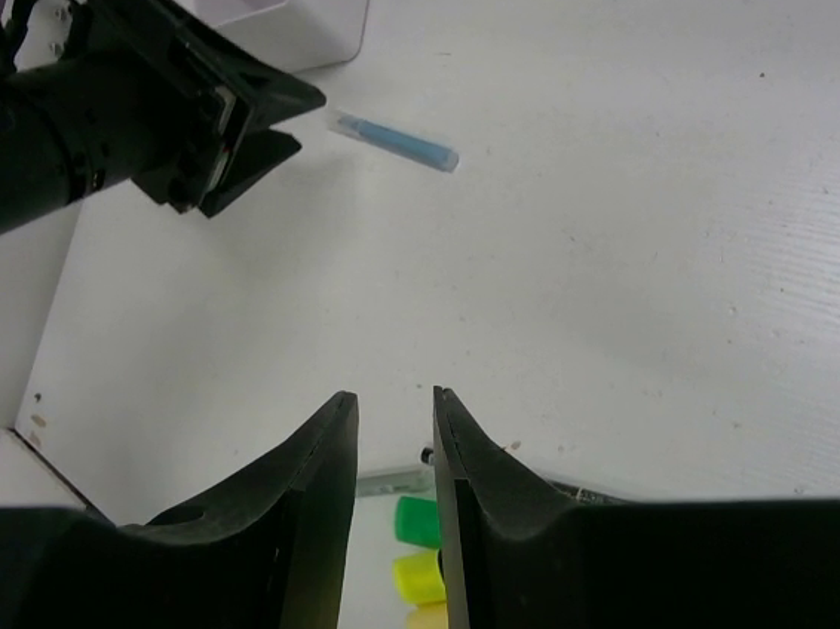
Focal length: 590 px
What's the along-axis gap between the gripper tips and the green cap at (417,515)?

roughly 4.7 cm

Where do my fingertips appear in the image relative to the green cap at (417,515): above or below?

above

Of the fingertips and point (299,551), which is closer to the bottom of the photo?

point (299,551)

